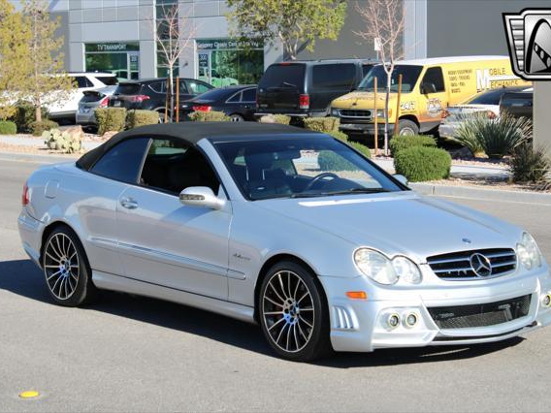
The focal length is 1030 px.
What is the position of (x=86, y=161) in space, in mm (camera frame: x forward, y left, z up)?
(8612, 1581, 378)

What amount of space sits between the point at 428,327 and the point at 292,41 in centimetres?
3925

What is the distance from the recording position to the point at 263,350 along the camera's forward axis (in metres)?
7.04

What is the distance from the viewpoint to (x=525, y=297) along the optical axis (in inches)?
259

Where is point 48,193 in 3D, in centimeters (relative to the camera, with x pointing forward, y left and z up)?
(858, 190, 11)

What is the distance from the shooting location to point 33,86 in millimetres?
31456

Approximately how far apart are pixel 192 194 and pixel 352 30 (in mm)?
37440

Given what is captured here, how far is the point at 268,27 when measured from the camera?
1691 inches

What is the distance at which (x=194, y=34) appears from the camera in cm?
5128

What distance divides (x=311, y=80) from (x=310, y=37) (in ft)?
50.2

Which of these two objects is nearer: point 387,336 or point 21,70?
point 387,336

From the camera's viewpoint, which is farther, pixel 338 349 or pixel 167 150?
pixel 167 150

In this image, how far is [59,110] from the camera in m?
36.5

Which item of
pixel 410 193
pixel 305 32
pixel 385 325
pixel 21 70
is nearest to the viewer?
pixel 385 325

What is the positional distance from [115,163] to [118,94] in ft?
79.5

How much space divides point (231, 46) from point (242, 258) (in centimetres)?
4384

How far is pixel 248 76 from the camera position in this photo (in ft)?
161

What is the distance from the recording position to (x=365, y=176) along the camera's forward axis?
785 cm

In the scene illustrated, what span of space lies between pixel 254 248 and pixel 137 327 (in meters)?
1.51

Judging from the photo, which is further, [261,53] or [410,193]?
[261,53]

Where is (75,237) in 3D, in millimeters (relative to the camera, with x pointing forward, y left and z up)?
(8245, 1607, -245)

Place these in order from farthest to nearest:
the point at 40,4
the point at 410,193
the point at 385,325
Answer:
1. the point at 40,4
2. the point at 410,193
3. the point at 385,325

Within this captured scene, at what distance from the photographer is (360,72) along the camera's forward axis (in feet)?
90.9
